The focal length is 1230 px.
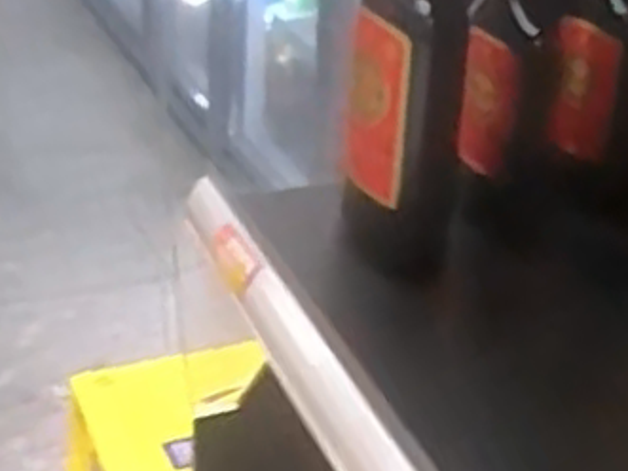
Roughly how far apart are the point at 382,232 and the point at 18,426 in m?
1.61

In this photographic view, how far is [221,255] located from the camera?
2.310 feet

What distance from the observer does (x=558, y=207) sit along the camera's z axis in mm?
750

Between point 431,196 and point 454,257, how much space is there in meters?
0.04

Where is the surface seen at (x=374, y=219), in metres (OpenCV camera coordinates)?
(0.036, -0.010, 0.734)

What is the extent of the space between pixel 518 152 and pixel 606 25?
105 mm

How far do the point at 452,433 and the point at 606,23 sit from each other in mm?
275

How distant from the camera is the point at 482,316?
73.7 centimetres

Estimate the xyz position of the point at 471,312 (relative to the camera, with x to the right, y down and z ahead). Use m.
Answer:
(0.094, 0.046, 0.738)

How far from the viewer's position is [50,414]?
2.21m

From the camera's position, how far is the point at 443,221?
2.427 ft

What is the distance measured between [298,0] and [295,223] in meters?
2.09

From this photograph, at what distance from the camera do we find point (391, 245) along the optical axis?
73.7 cm

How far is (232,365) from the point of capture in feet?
3.51

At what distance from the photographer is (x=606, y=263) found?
737 millimetres

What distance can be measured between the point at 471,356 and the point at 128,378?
44.5cm

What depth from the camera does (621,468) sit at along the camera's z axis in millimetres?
731

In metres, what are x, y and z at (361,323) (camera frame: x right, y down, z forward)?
(0.028, 0.052, 0.739)
